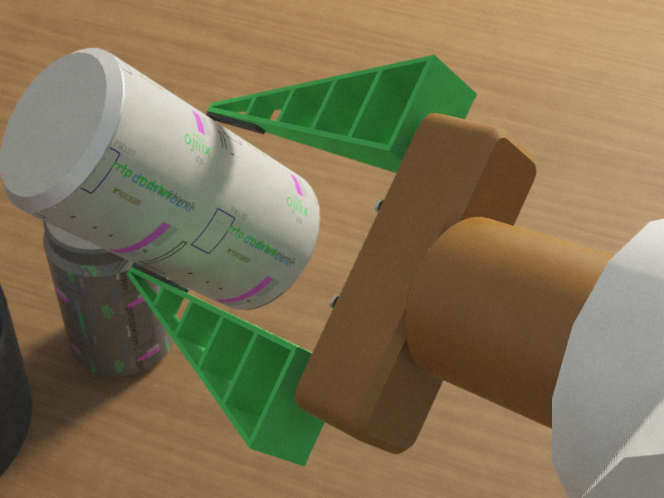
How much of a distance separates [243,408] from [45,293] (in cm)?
49.3

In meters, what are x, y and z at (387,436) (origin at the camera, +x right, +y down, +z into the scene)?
(0.017, 0.057, 0.319)

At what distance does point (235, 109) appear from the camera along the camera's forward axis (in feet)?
1.39

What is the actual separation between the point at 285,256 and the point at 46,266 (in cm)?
44.5

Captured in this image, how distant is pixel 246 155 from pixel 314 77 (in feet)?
1.95

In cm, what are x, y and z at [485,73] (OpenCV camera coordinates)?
(14.7, -16.8, 101.2)

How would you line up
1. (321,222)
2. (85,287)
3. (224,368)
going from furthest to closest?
(321,222) → (85,287) → (224,368)

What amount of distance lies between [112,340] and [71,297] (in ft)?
0.15

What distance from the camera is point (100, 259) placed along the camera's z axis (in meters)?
0.67

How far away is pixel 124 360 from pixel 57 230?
4.51 inches

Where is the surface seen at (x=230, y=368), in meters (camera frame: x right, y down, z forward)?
(-0.036, 0.042, 0.377)

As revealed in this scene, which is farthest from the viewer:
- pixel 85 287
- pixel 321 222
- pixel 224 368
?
pixel 321 222

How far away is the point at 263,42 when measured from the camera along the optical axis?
40.97 inches

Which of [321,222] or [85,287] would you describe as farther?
[321,222]

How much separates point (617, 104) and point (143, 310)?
50.7 cm

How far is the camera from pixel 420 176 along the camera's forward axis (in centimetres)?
32.9

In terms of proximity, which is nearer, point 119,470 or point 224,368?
point 224,368

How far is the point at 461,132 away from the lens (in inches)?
12.80

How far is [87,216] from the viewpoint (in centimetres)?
38.0

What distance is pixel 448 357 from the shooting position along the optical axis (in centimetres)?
29.8

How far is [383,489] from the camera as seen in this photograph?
0.70 meters

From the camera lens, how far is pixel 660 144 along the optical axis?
94.4 centimetres
